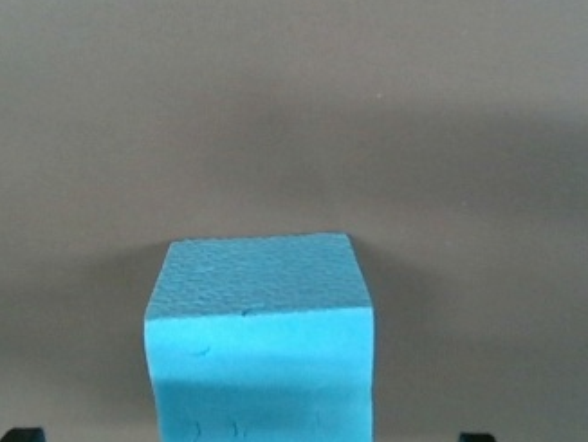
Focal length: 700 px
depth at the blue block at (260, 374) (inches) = 7
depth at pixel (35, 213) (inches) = 9
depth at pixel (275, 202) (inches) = 9
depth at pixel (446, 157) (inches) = 9
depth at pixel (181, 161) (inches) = 9
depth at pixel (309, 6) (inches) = 8
